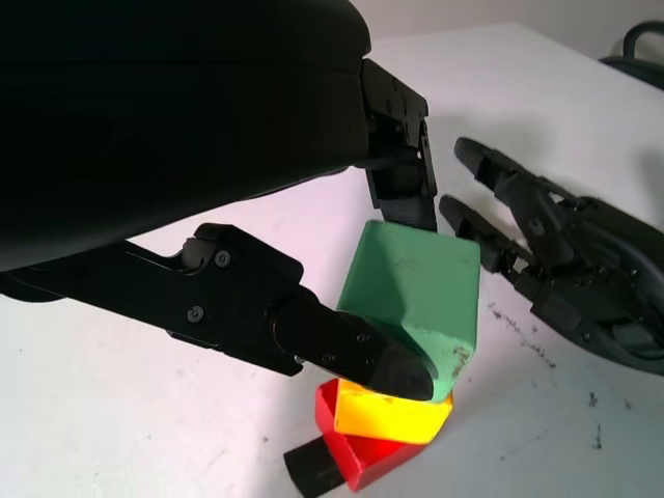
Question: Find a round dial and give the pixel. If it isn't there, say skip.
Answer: skip

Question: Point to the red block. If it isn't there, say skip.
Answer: column 358, row 461

